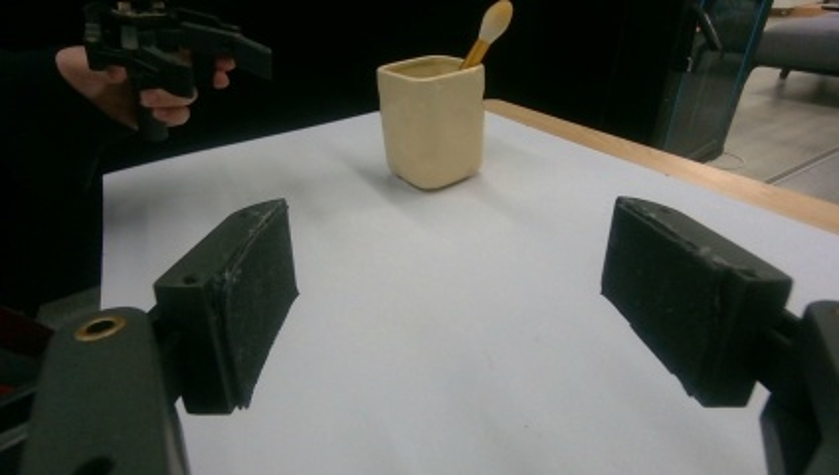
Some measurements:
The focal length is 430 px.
> the cup at (430, 94), width
Tell me briefly.
Looks like 9.9 cm.
